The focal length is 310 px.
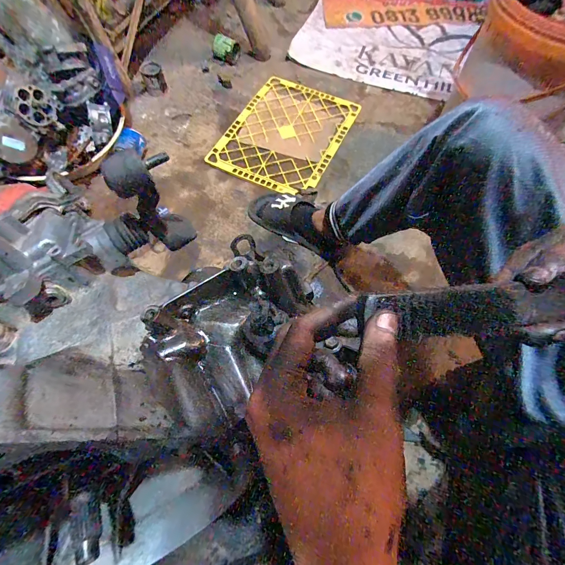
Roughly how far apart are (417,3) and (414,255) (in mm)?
1164

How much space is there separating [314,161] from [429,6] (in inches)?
37.73

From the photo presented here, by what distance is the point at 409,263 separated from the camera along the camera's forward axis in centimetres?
76.2

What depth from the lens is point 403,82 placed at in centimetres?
101.5

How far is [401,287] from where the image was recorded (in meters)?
0.73

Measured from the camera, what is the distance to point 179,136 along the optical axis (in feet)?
2.99

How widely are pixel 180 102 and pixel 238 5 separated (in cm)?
34.3

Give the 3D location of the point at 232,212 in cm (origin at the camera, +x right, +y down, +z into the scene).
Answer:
(-13.3, -18.6, 81.7)

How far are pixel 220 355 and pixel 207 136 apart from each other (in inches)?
32.37

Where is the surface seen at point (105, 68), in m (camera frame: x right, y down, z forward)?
(-0.461, -0.557, 0.800)

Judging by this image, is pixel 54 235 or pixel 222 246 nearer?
pixel 54 235

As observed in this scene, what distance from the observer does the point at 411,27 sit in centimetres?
114.0

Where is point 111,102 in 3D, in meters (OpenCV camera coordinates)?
(-0.455, -0.479, 0.820)

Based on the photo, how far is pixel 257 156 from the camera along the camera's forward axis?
0.87 meters

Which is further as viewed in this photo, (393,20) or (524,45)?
(393,20)

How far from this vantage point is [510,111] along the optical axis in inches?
11.92

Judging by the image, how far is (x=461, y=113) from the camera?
1.070 feet

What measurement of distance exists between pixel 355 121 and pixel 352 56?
1.024 ft

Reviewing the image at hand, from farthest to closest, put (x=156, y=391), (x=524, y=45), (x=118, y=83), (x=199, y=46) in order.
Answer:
1. (x=199, y=46)
2. (x=118, y=83)
3. (x=524, y=45)
4. (x=156, y=391)

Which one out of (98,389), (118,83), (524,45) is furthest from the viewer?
(118,83)

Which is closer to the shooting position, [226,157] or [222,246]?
[222,246]

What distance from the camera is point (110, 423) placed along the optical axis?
186 mm

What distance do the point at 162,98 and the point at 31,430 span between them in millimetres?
1060
